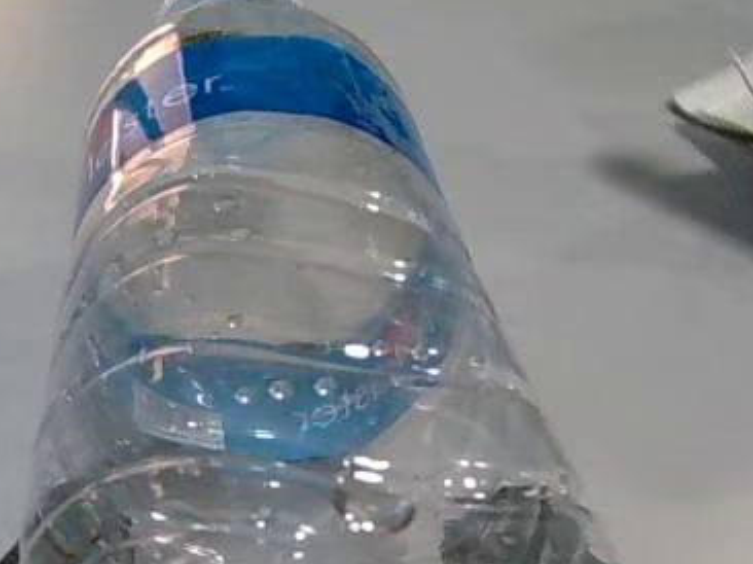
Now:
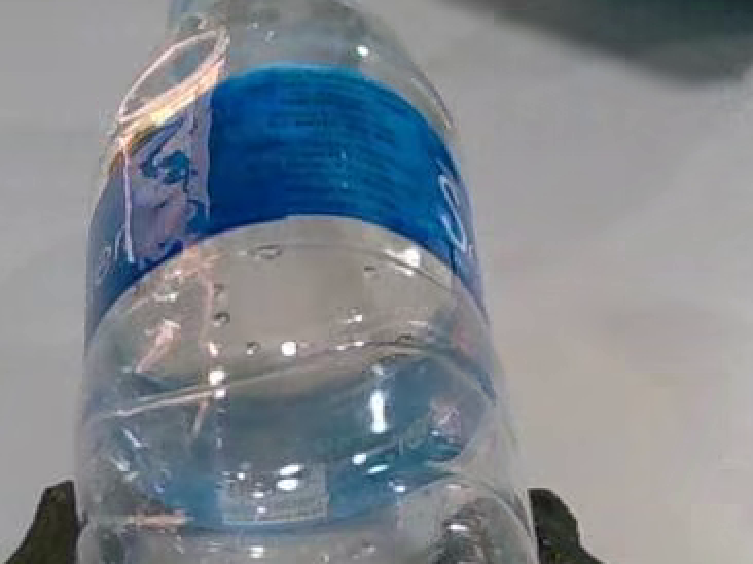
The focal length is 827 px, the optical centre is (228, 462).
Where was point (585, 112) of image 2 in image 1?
out of view
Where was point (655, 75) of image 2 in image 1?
out of view
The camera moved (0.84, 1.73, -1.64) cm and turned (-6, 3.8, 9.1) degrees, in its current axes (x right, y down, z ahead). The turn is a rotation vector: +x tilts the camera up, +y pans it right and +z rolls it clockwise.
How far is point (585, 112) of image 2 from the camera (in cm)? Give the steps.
In image 1: out of view, so can't triangulate
Estimated depth ≈ 18.4 cm
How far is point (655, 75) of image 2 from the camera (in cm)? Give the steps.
In image 1: out of view, so can't triangulate
Estimated depth ≈ 19.1 cm
